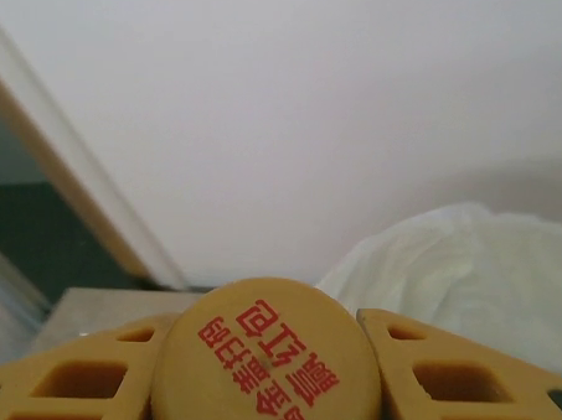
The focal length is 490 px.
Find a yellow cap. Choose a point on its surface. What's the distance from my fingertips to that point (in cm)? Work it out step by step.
Where the fingertips would meet: pixel (273, 332), depth ≈ 9.4 cm
Yellow cap: pixel (266, 371), depth ≈ 6.1 cm
Ahead = object depth - fingertip depth = 6.1 - 9.4 = -3.3 cm
Right of the fingertips ≈ -0.1 cm
Down from the fingertips ≈ -0.7 cm
Distance = sqrt(ahead^2 + right^2 + down^2) = sqrt((-3.3)^2 + (-0.1)^2 + (-0.7)^2) = 3.4 cm
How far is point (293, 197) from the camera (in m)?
0.612
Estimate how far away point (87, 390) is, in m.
0.066
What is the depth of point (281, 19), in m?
0.448
